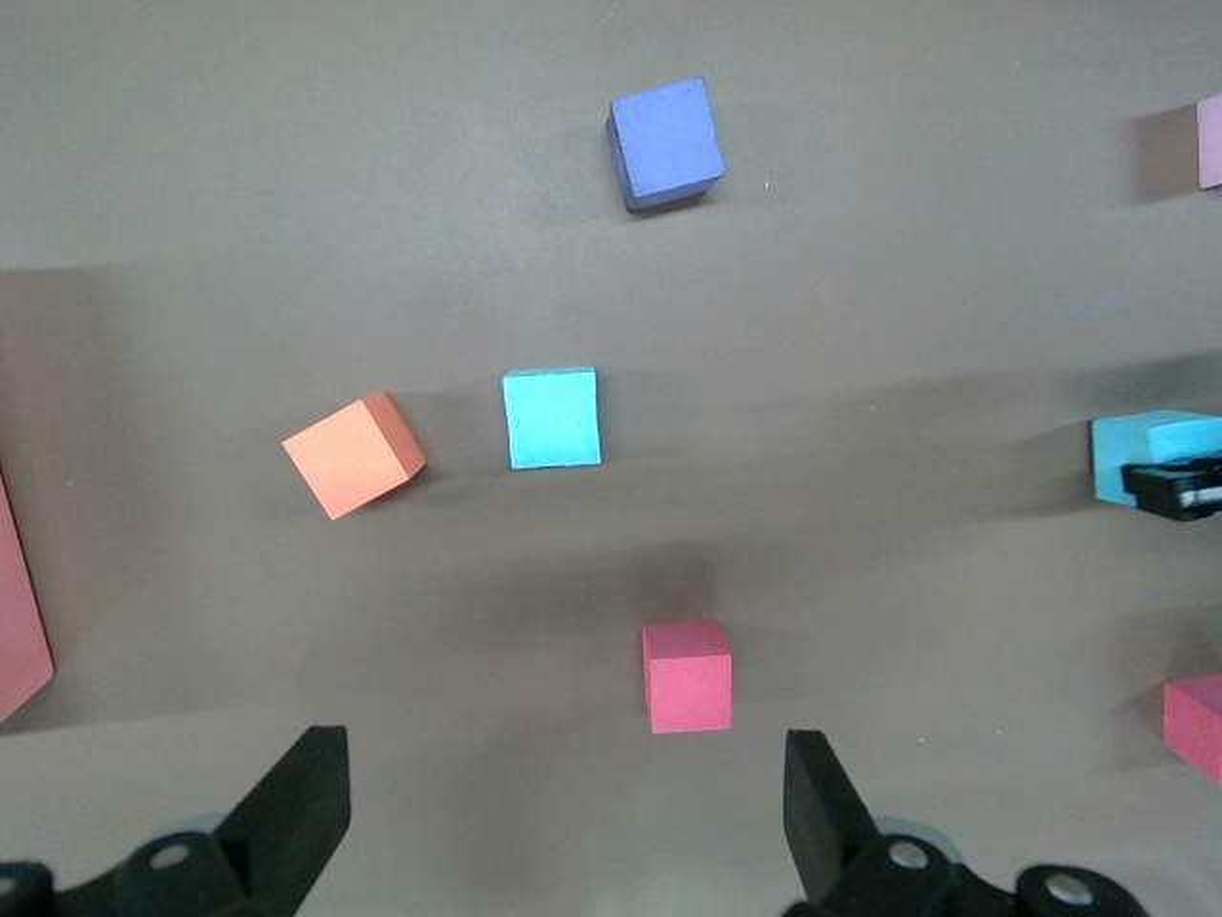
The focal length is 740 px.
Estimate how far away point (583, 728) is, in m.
0.592
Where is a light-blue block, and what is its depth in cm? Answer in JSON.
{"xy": [548, 402], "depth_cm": 47.8}
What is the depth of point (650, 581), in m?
0.569
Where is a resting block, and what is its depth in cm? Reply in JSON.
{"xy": [659, 128], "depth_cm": 44.6}
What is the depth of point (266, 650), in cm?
56.1
